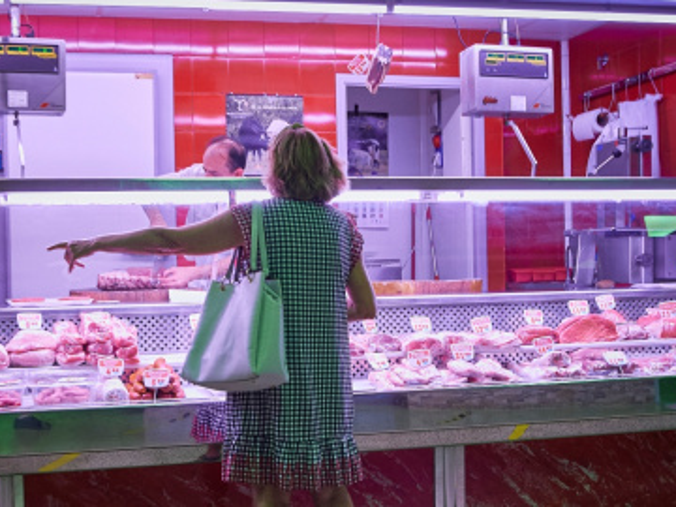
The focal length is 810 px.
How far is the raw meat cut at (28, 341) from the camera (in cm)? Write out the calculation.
Edges: (5, 344), (58, 341)
Physical span ≈ 20.7 cm
Span in pixels = √((58 − 5)² + (344 − 341)²) = 53 px
Depth = focal length × physical span ÷ span in pixels = 810 × 20.7 ÷ 53 = 316.4 cm
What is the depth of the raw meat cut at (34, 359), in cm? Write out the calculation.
Edges: (9, 362), (55, 356)
Physical span ≈ 17.7 cm
Span in pixels = √((55 − 9)² + (362 − 356)²) = 46 px
Depth = focal length × physical span ÷ span in pixels = 810 × 17.7 ÷ 46 = 311.7 cm
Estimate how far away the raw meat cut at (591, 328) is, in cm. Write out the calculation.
Edges: (556, 331), (617, 326)
Physical span ≈ 27.2 cm
Span in pixels = √((617 − 556)² + (331 − 326)²) = 61 px
Depth = focal length × physical span ÷ span in pixels = 810 × 27.2 ÷ 61 = 361.2 cm
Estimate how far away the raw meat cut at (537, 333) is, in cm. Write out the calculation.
Edges: (517, 336), (554, 330)
Physical span ≈ 16.6 cm
Span in pixels = √((554 − 517)² + (336 − 330)²) = 37 px
Depth = focal length × physical span ÷ span in pixels = 810 × 16.6 ÷ 37 = 363.4 cm
